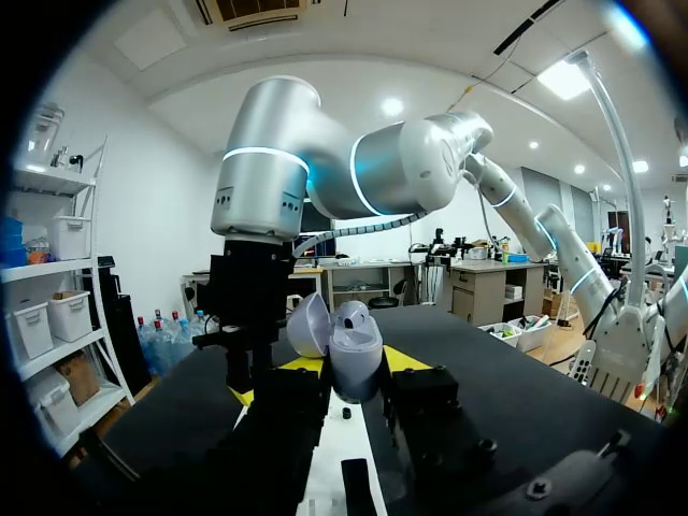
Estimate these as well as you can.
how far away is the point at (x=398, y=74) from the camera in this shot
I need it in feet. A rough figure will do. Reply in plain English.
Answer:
The point at (x=398, y=74) is at a depth of 5ft.
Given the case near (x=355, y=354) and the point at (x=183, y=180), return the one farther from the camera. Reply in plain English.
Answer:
In terms of distance to the camera, between the case near (x=355, y=354) and the point at (x=183, y=180) the larger belongs to the point at (x=183, y=180).
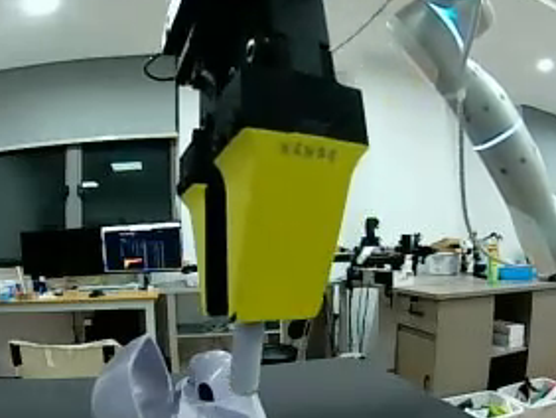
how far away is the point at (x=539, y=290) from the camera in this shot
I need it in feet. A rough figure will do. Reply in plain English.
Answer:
The point at (x=539, y=290) is at a depth of 6ft.
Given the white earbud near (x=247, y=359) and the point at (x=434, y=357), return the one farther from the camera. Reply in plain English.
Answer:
In terms of distance to the camera, between the white earbud near (x=247, y=359) and the point at (x=434, y=357) the larger belongs to the point at (x=434, y=357).
